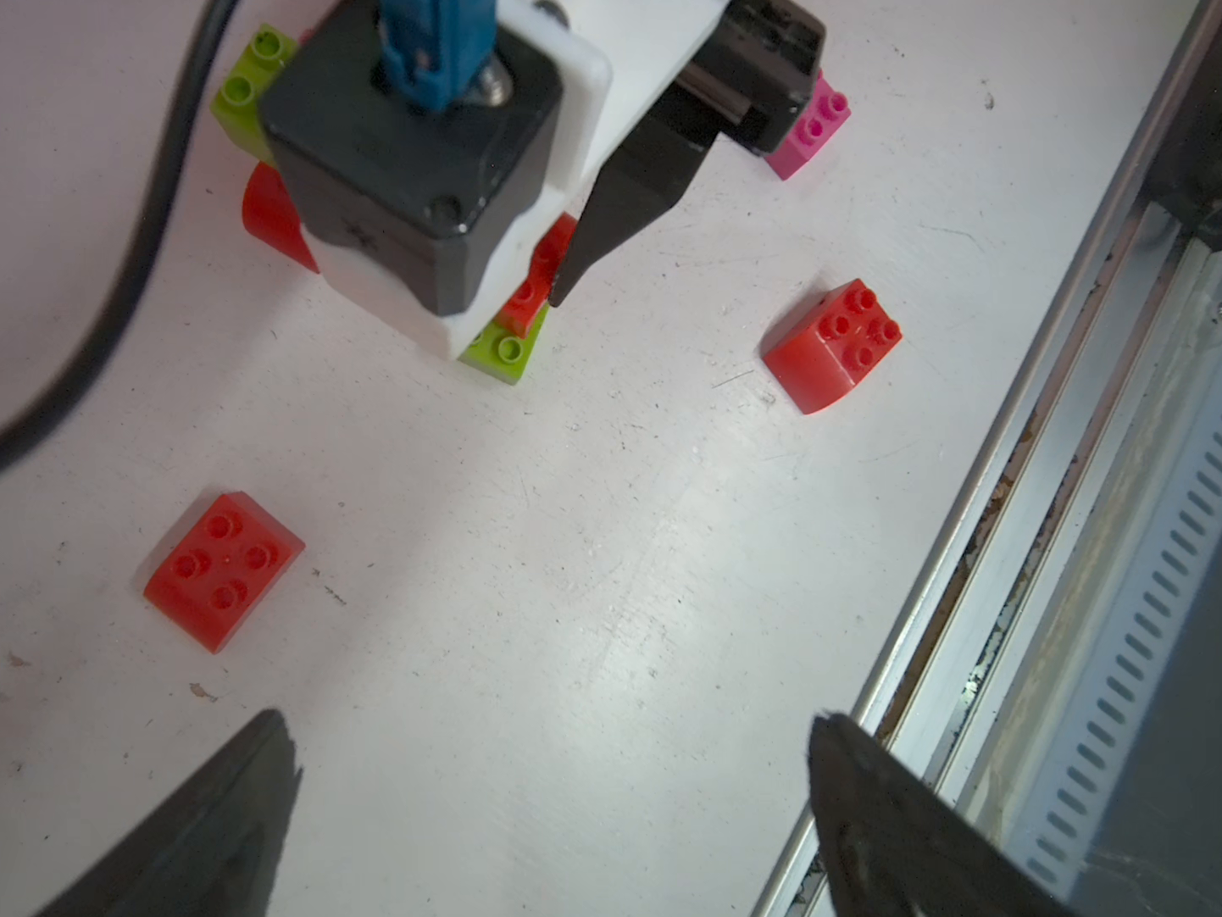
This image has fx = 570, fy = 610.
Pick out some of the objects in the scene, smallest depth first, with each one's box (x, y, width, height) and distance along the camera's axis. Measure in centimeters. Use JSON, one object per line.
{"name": "red toy brick", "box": [144, 492, 161, 161], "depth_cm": 19.8}
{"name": "red toy brick", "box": [242, 163, 77, 110], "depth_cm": 21.3}
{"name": "red toy brick", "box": [763, 280, 139, 134], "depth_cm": 24.0}

